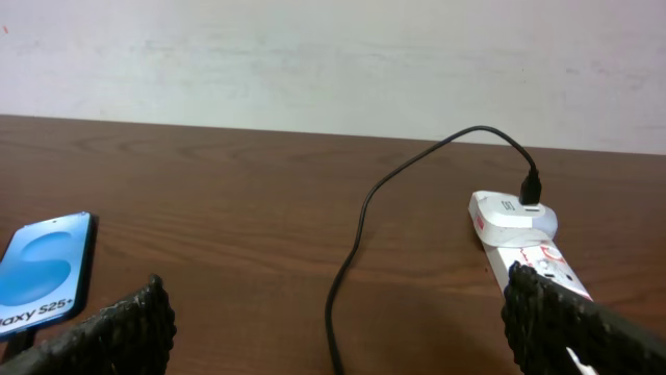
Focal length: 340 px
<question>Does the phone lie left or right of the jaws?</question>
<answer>Relative to the end effector, the phone falls on the left.</answer>
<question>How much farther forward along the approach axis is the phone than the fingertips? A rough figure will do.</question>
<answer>The phone lies ahead of the gripper tips, along the gripper axis, by 186 mm.</answer>
